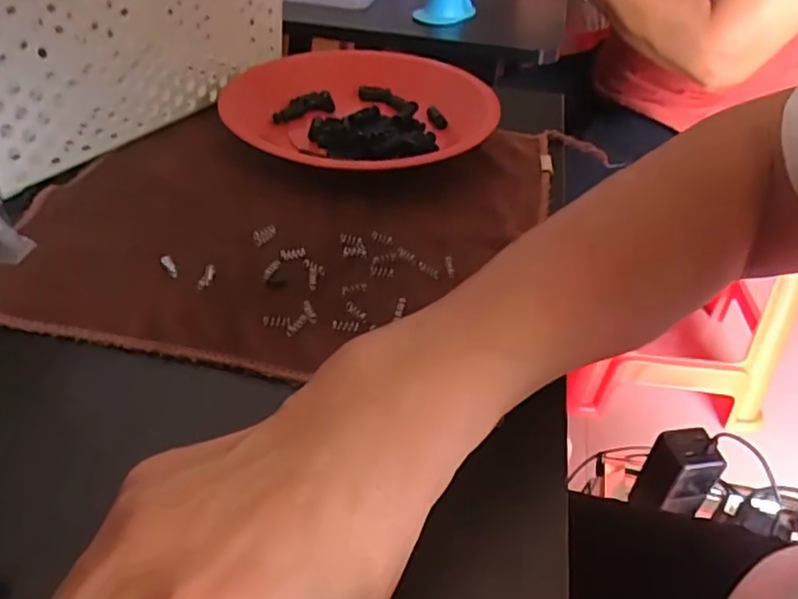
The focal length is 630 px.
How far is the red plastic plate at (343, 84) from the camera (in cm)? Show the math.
Edges: (217, 109), (499, 109)
True size: about 20.8 cm
Apparent size = 499 - 217 = 282 px
Distance = focal length * true size / apparent size = 630 * 20.8 / 282 = 46.5 cm
